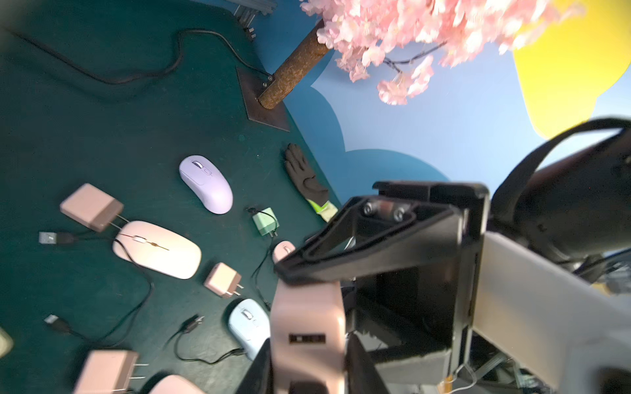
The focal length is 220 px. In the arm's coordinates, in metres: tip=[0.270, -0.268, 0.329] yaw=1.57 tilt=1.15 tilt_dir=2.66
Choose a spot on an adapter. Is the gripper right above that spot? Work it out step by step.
Adapter: pixel (222, 281)
Where the gripper would land: (311, 339)
Gap right in the image ≈ 0.085 m (measured in the arm's xy plane; from this camera angle, the point appears left of the landing spot)
Gap up in the image ≈ 0.076 m
Image right, in the arm's axes = (cos(yaw), sin(yaw)) = (cos(1.57), sin(1.57)) = (0.001, 1.000)
Image up, in the arm's axes = (-sin(yaw), cos(yaw)) = (-1.000, 0.001)
Move = gap right * image right + gap up * image up = 0.085 * (0.001, 1.000) + 0.076 * (-1.000, 0.001) = (-0.076, 0.085) m
Goal = tip + move = (0.270, -0.268) + (-0.076, 0.085) = (0.194, -0.183) m
Length of the move = sqrt((-0.076)^2 + 0.085^2) = 0.114 m
Lined up (within 0.02 m)? 0.114 >= 0.02, so no
